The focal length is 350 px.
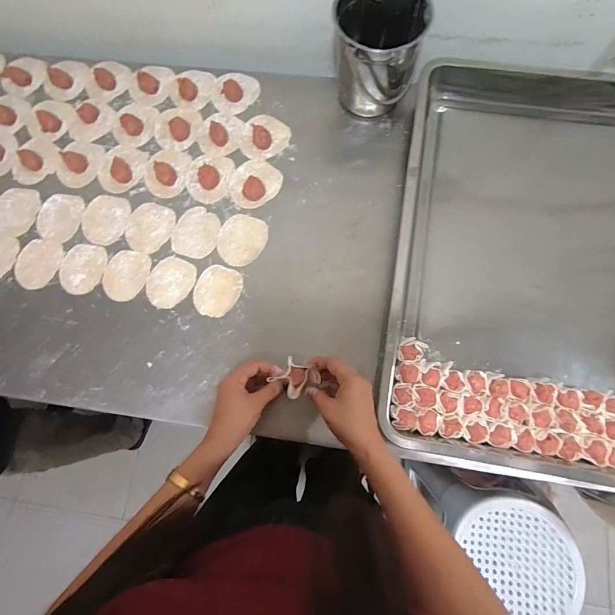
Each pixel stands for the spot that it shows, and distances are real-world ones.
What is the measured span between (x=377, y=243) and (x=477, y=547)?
677 mm

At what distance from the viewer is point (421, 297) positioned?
1.718 feet

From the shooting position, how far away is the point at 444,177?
0.56 m

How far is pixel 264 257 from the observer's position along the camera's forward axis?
54.3 centimetres

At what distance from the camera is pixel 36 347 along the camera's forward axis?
1.728 feet

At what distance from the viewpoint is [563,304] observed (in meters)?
0.52

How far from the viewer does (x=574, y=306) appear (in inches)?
20.22

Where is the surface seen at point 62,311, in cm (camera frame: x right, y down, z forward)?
(-37.2, 0.6, 53.6)

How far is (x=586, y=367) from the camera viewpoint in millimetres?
487

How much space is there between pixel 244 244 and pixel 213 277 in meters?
0.07

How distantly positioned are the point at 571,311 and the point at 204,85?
27.10 inches

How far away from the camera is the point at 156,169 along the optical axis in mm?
567

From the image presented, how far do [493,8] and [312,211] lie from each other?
408mm

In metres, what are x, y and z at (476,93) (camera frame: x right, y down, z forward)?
(0.285, -0.361, 0.596)

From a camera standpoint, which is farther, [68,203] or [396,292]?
[68,203]

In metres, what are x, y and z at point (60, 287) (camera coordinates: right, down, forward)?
(-0.379, -0.030, 0.540)

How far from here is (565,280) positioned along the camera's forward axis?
0.53m

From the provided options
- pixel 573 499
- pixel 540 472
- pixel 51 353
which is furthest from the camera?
pixel 573 499

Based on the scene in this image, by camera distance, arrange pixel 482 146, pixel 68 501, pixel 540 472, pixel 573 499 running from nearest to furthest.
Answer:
pixel 540 472, pixel 482 146, pixel 573 499, pixel 68 501

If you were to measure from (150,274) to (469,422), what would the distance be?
499 millimetres

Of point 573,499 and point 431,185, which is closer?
point 431,185

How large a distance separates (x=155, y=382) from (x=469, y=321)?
18.34 inches

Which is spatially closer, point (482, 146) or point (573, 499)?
point (482, 146)
